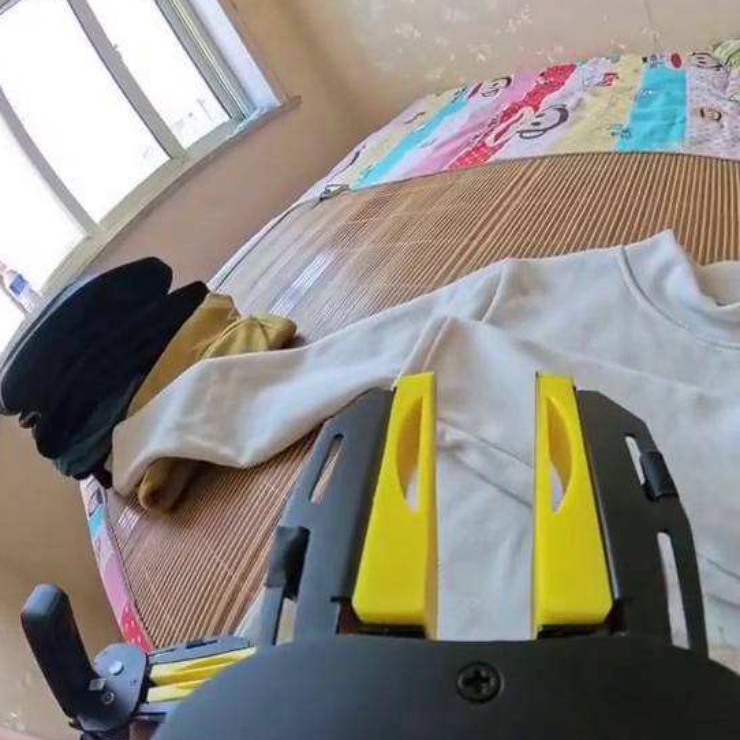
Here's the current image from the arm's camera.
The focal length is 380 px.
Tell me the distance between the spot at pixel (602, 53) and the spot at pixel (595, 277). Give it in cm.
145.7 centimeters
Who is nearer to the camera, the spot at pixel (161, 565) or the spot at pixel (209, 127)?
The spot at pixel (161, 565)
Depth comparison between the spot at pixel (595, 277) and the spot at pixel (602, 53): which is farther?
The spot at pixel (602, 53)
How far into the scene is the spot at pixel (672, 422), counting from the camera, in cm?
24.3 centimeters
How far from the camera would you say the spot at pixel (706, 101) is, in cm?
55.8 centimeters
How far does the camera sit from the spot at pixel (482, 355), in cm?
37.2 centimeters
